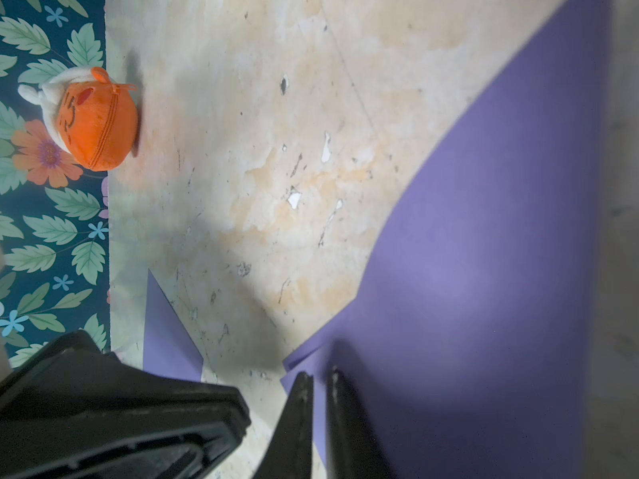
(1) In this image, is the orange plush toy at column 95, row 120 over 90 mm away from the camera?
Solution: yes
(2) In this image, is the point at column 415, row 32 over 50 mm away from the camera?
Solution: yes
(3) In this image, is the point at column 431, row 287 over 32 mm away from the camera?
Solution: yes
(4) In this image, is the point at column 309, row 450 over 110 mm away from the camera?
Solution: no
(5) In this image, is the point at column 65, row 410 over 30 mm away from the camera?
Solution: yes
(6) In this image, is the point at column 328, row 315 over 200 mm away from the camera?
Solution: no
